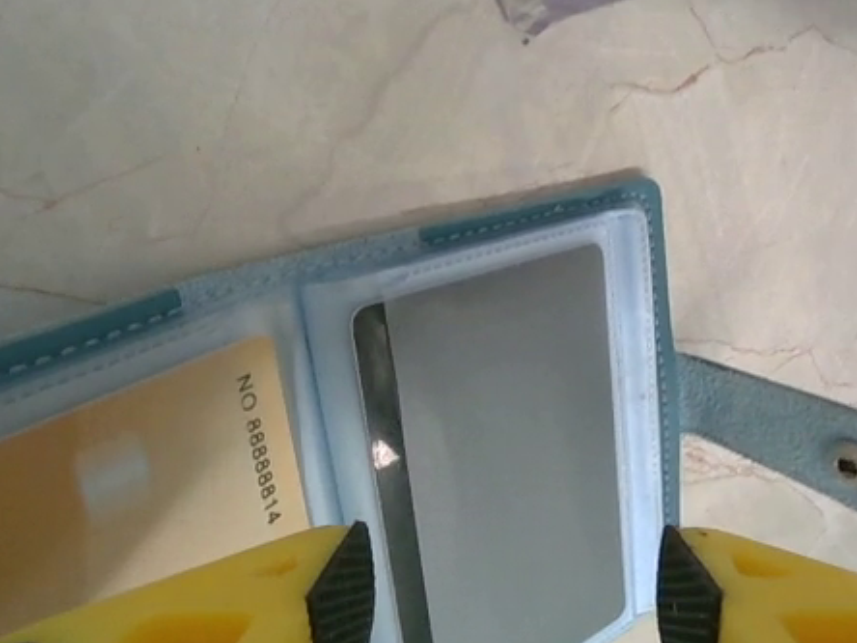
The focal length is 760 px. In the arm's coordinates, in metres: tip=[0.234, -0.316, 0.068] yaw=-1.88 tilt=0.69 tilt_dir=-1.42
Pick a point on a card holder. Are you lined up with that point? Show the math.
Card holder: at (502, 414)
Where the gripper would land, going straight down: (369, 463)
Offset right in the image ≈ 0.026 m
Offset up in the image ≈ 0.003 m
Image right, in the arm's axes = (cos(yaw), sin(yaw)) = (cos(-1.88), sin(-1.88)) = (-0.304, -0.953)
Image up, in the arm's axes = (-sin(yaw), cos(yaw)) = (0.953, -0.304)
Move = offset right · image right + offset up · image up = 0.026 · (-0.304, -0.953) + 0.003 · (0.953, -0.304) = (-0.005, -0.026) m
New position = tip + move = (0.234, -0.316) + (-0.005, -0.026) = (0.229, -0.342) m
Length of the move = √((-0.005)² + (-0.026)²) = 0.026 m
Lined up (within 0.02 m)? 0.026 ≥ 0.02, so no
